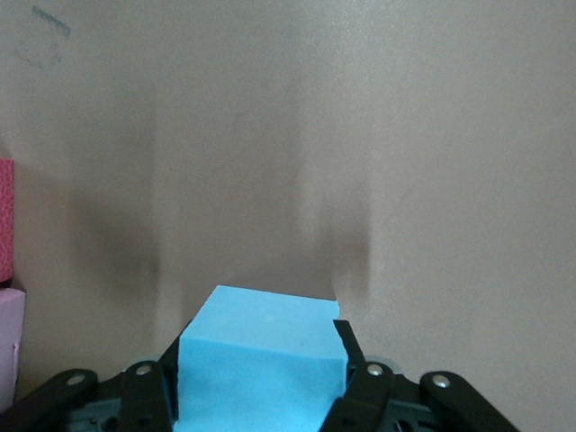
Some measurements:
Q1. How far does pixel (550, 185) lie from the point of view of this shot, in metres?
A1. 0.171 metres

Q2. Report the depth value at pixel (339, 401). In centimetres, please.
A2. 9.0 centimetres

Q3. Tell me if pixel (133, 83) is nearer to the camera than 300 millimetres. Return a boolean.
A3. true

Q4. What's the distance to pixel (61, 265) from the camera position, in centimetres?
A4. 17.3 centimetres

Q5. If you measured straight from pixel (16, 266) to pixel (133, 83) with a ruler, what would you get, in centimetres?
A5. 10.9 centimetres

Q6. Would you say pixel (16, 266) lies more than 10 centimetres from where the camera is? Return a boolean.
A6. true

